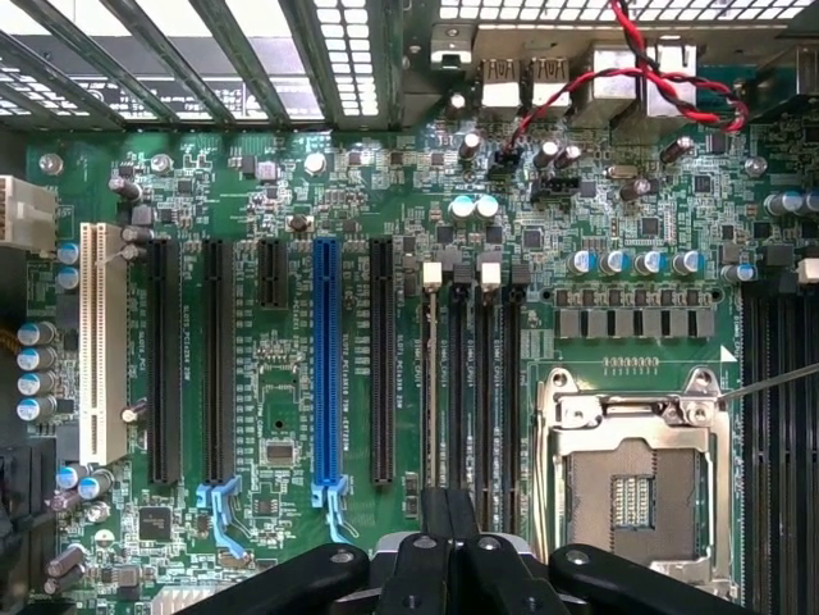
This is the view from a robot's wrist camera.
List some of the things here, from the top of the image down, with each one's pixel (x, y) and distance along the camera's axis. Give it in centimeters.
1. silver capacitor: [470, 145]; 18.2 cm
2. silver capacitor: [681, 146]; 18.3 cm
3. silver capacitor: [548, 150]; 18.2 cm
4. silver capacitor: [571, 154]; 18.2 cm
5. silver capacitor: [124, 188]; 18.3 cm
6. silver capacitor: [636, 188]; 18.6 cm
7. silver capacitor: [786, 203]; 18.7 cm
8. black RAM slot: [273, 253]; 18.9 cm
9. black PCIe slot: [381, 256]; 18.9 cm
10. silver capacitor: [687, 263]; 18.8 cm
11. silver capacitor: [649, 263]; 18.7 cm
12. white plastic connector: [431, 272]; 17.5 cm
13. blue PCIe slot: [326, 277]; 18.7 cm
14. black PCIe slot: [218, 283]; 19.0 cm
15. white PCI slot: [103, 287]; 17.6 cm
16. black RAM slot: [515, 295]; 18.4 cm
17. black PCIe slot: [484, 303]; 18.8 cm
18. black PCIe slot: [163, 322]; 18.9 cm
19. silver capacitor: [74, 555]; 18.6 cm

